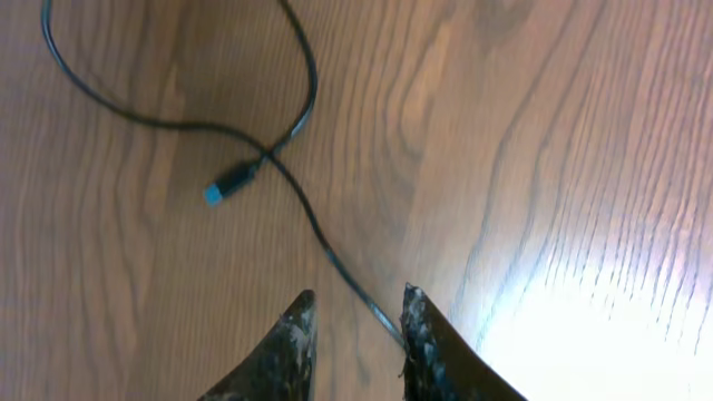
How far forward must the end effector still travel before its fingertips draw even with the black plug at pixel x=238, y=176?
0.176 m
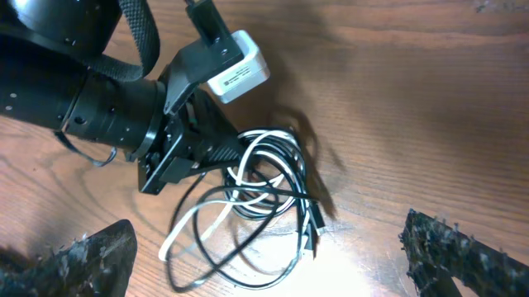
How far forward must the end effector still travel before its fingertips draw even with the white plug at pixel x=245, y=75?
0.113 m
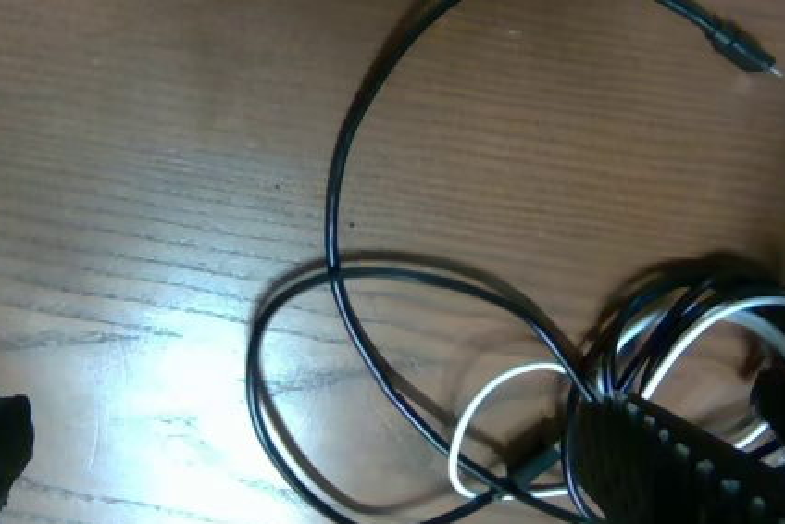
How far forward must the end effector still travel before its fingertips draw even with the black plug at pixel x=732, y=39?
0.154 m
